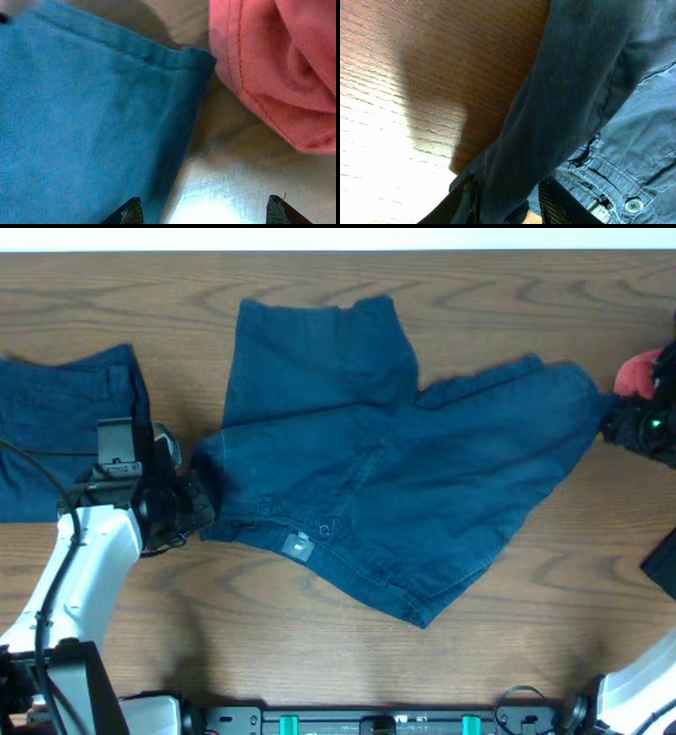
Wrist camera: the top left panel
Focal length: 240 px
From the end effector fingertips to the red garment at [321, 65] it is 7.7 cm.
